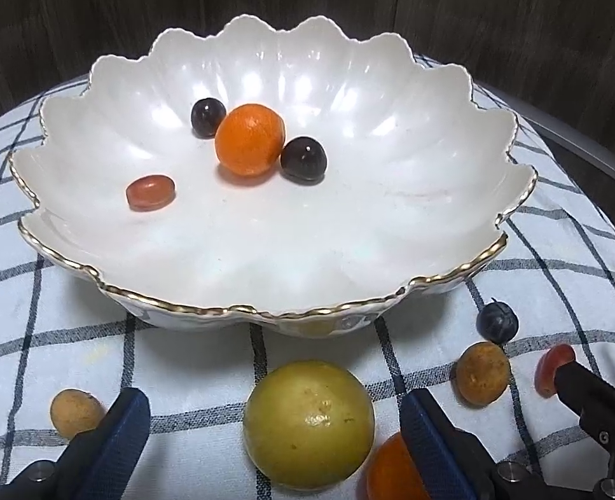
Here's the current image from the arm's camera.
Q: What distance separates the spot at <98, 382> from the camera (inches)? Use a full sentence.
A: Relative to the camera, the spot at <98, 382> sits at a depth of 6.0 inches.
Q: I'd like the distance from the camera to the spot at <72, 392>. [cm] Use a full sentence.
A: Relative to the camera, the spot at <72, 392> sits at a depth of 13.3 centimetres.
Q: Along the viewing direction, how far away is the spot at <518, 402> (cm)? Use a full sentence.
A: From the lens, the spot at <518, 402> is about 15.9 centimetres away.
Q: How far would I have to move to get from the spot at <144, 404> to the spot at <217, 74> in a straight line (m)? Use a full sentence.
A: The direct distance between the spot at <144, 404> and the spot at <217, 74> works out to 0.263 metres.
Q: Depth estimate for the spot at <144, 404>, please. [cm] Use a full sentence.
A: The spot at <144, 404> sits 10.2 centimetres from the camera.
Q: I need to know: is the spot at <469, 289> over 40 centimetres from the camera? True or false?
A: false
